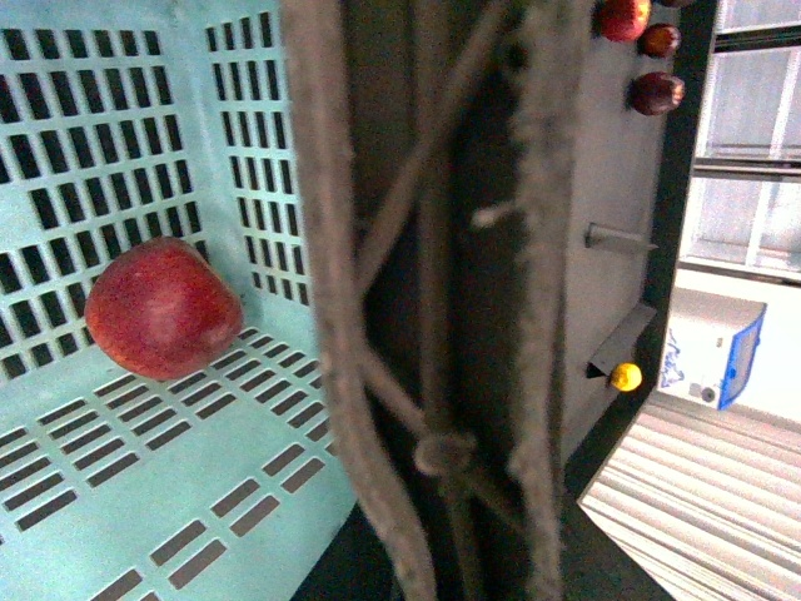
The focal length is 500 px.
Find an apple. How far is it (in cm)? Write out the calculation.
Pixel: (660, 40)
Edges: (638, 41), (680, 41)
Apparent size = 680 - 638 = 42 px
Physical size: about 7.5 cm
Depth = focal length * physical size / apparent size = 500 * 7.5 / 42 = 89.3 cm
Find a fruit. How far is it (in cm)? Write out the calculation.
Pixel: (163, 313)
Edges: (112, 263), (210, 361)
Apparent size = sqrt((210 - 112)^2 + (361 - 263)^2) = 139 px
Physical size: about 7.5 cm
Depth = focal length * physical size / apparent size = 500 * 7.5 / 139 = 27.0 cm
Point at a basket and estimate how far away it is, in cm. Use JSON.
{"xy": [198, 487], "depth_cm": 23.4}
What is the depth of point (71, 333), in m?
0.284
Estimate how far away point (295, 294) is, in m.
0.321
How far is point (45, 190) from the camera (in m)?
0.252
